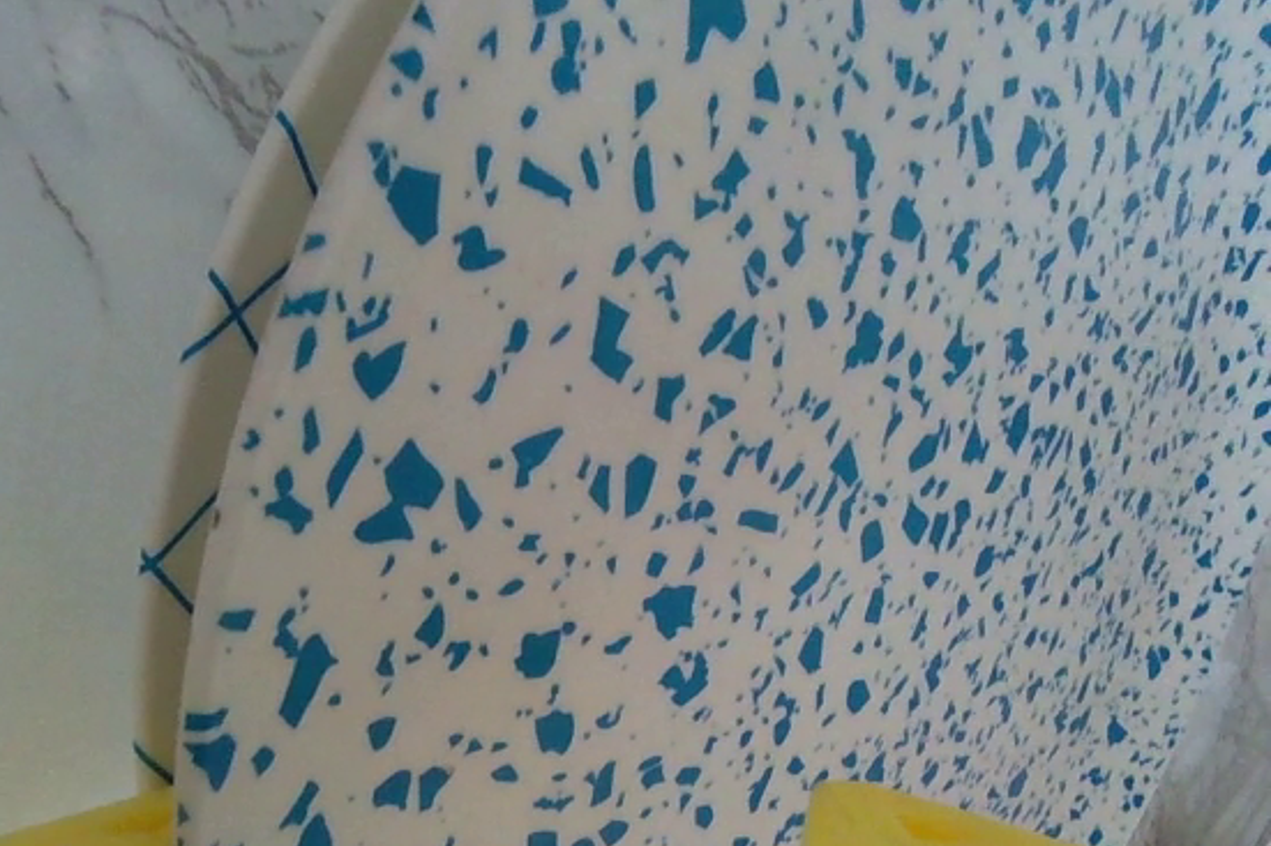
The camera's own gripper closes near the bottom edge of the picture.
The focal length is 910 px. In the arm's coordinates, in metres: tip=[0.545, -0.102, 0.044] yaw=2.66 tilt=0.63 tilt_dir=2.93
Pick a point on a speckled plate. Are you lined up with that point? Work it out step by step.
Speckled plate: at (718, 572)
Where the gripper would land if lowered straight down: (501, 791)
Error right in the image ≈ 0.035 m
Error up in the image ≈ 0.018 m
Image right, in the arm's axes = (cos(yaw), sin(yaw)) = (cos(2.66), sin(2.66)) = (-0.886, 0.463)
Image up, in the arm's axes = (-sin(yaw), cos(yaw)) = (-0.463, -0.886)
Move = error right × image right + error up × image up = 0.035 × (-0.886, 0.463) + 0.018 × (-0.463, -0.886) = (-0.039, 0.000) m
Target = tip + move = (0.545, -0.102) + (-0.039, 0.000) = (0.506, -0.102) m
Length of the move = √((-0.039)² + 0.000²) = 0.039 m
Lined up (within 0.02 m)? 0.039 ≥ 0.02, so no
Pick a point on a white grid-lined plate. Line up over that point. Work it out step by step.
White grid-lined plate: at (234, 319)
Where the gripper would land if lowered straight down: (501, 791)
Error right in the image ≈ -0.022 m
Error up in the image ≈ 0.053 m
Image right, in the arm's axes = (cos(yaw), sin(yaw)) = (cos(2.66), sin(2.66)) = (-0.886, 0.463)
Image up, in the arm's axes = (-sin(yaw), cos(yaw)) = (-0.463, -0.886)
Move = error right × image right + error up × image up = -0.022 × (-0.886, 0.463) + 0.053 × (-0.463, -0.886) = (-0.005, -0.057) m
Target = tip + move = (0.545, -0.102) + (-0.005, -0.057) = (0.540, -0.159) m
Length of the move = √((-0.005)² + (-0.057)²) = 0.057 m
Lined up before moving (within 0.02 m)? 0.057 ≥ 0.02, so no
